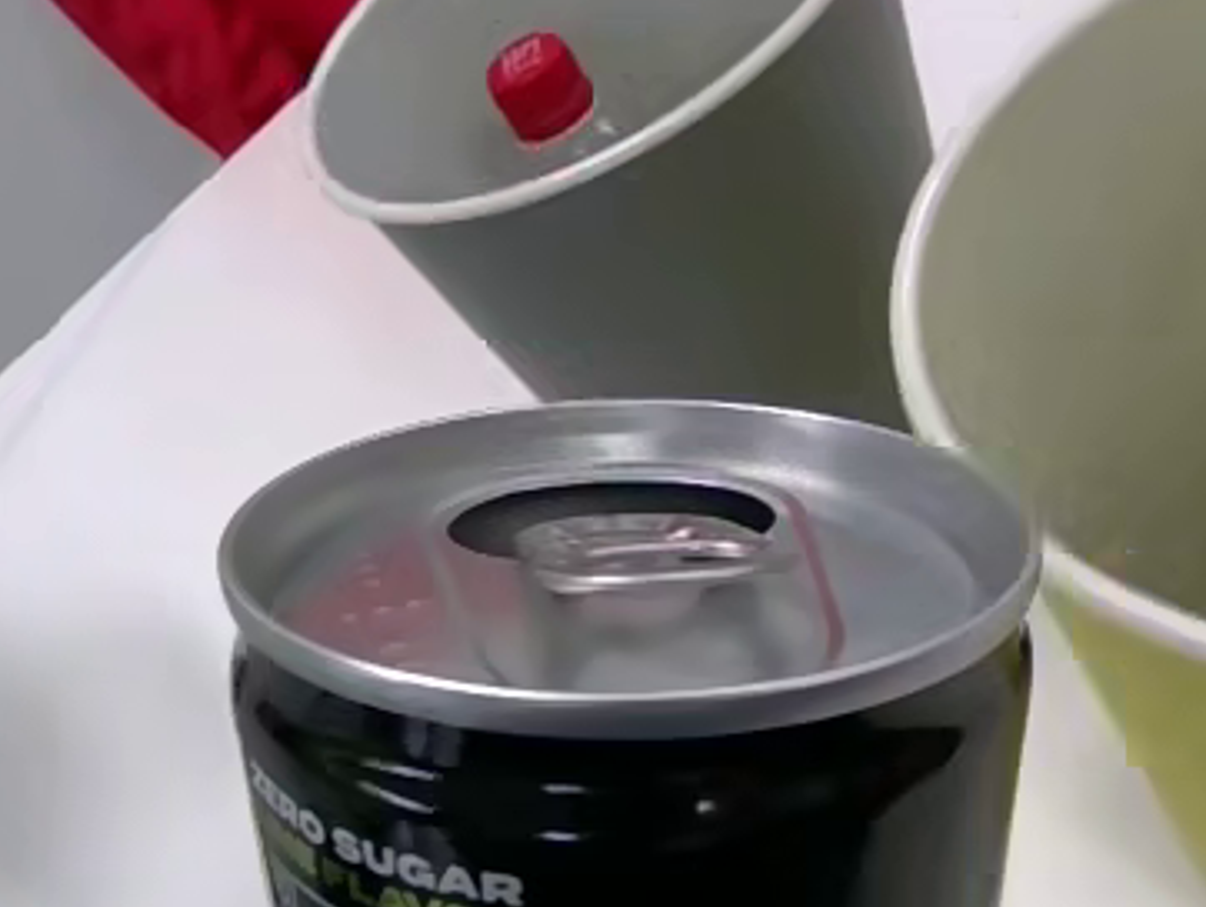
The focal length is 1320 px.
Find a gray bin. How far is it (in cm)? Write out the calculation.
Location: (744, 15)
Edge pixels: (317, 70), (925, 117)
Size in pixels = sqrt((925 - 317)^2 + (117 - 70)^2) = 610 px
True size ≈ 21.3 cm
Distance = focal length * true size / size in pixels = 1320 * 21.3 / 610 = 46.1 cm
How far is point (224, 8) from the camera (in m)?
1.020
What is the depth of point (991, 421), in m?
0.304
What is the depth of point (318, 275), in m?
0.828
